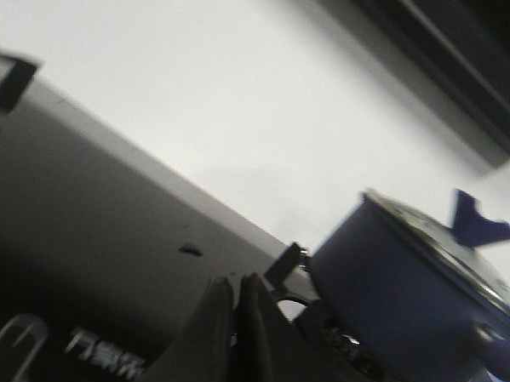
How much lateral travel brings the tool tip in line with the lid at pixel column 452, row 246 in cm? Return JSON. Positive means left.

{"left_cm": -16.3}

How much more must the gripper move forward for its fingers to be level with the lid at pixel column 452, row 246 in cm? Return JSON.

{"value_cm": 18.2}

